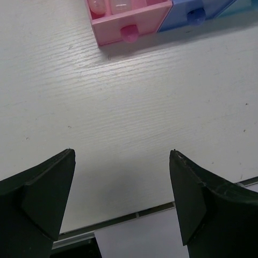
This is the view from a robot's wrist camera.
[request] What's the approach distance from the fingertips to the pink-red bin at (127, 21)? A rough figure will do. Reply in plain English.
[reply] The remaining forward travel before the fingers are even with the pink-red bin at (127, 21) is 12cm.
